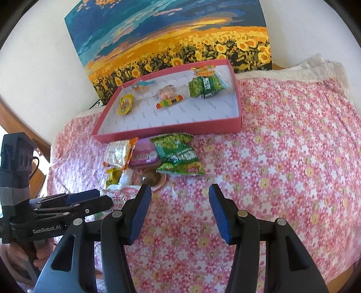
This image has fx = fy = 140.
distance from the pink tray at (x=171, y=130) to the round chocolate cup at (x=153, y=177) (cm): 6.9
Distance (point (x=262, y=66), the pink flowered cloth at (x=282, y=157)) (cm): 22.2
estimated depth of the purple tin at (x=145, y=155) (cm): 19.0
